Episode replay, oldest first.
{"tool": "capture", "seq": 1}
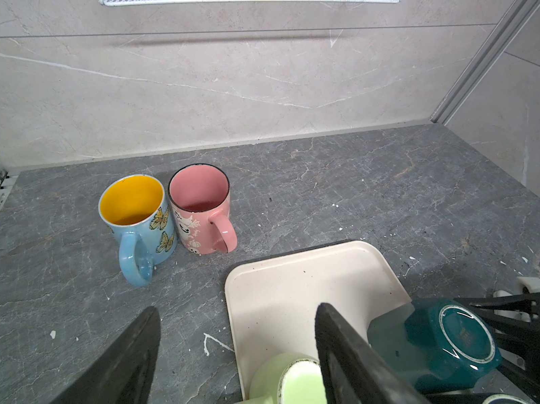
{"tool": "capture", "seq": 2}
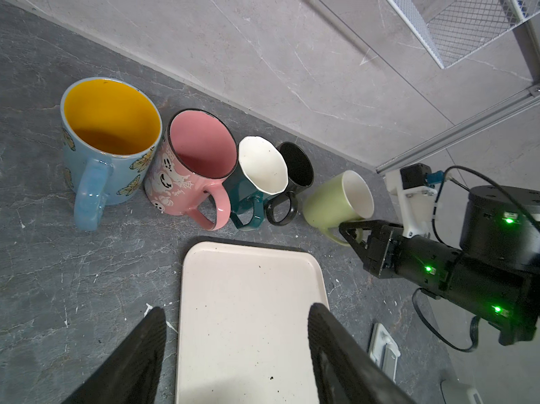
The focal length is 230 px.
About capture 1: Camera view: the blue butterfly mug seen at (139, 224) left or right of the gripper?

From what I can see, left.

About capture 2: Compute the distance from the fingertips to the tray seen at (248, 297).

That's about 0.261 m.

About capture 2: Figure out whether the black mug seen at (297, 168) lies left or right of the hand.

The answer is right.

